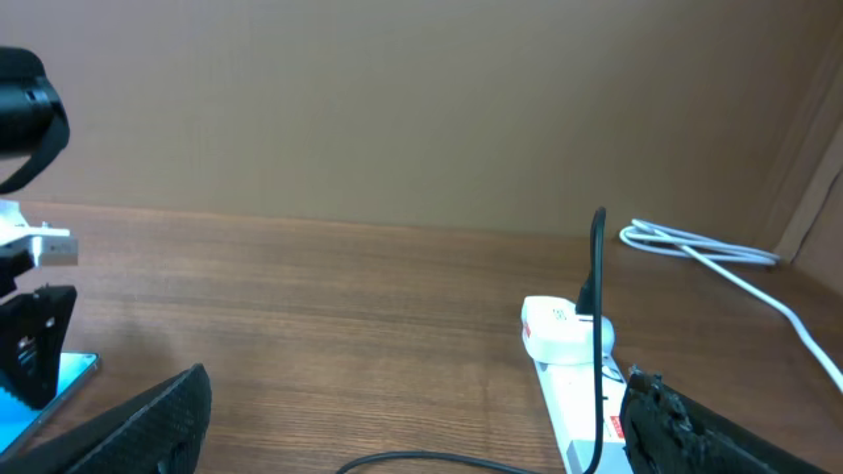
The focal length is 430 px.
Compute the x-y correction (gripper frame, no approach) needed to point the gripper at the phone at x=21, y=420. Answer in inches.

left 10.6 and down 6.4

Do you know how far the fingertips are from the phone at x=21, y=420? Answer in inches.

13.4

